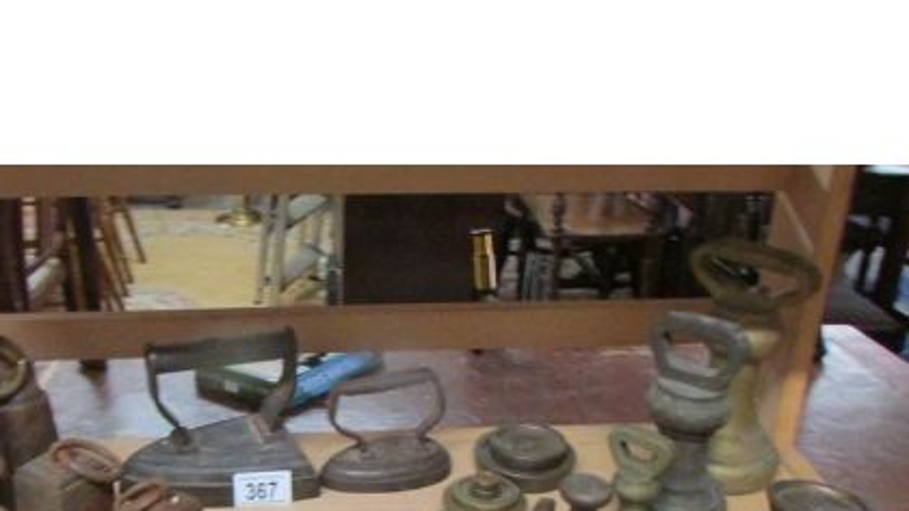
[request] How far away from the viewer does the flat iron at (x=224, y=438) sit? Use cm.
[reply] 122.3 cm.
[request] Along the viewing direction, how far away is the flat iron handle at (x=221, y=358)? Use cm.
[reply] 121.4 cm.
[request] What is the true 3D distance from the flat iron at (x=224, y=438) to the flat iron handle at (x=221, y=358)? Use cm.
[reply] 6.4 cm.
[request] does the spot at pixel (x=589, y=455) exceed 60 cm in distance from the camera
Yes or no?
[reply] Yes.
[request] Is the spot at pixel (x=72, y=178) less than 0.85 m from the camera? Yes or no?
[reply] No.
